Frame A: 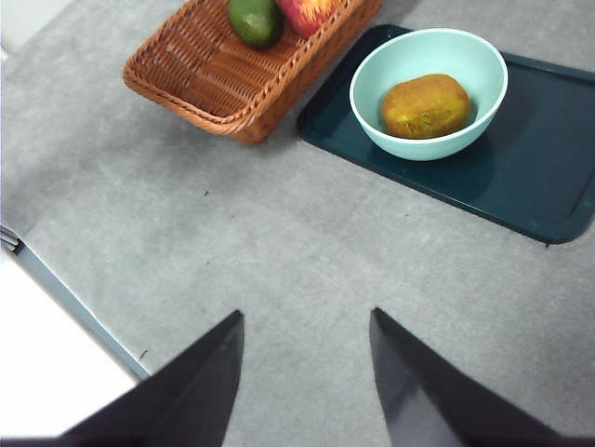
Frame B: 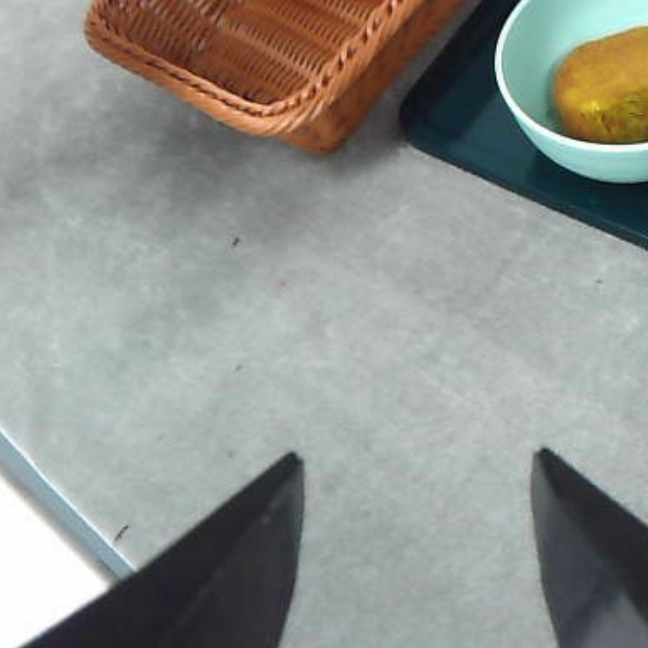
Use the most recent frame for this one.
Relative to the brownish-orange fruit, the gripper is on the left.
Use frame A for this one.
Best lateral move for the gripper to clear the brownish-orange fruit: left.
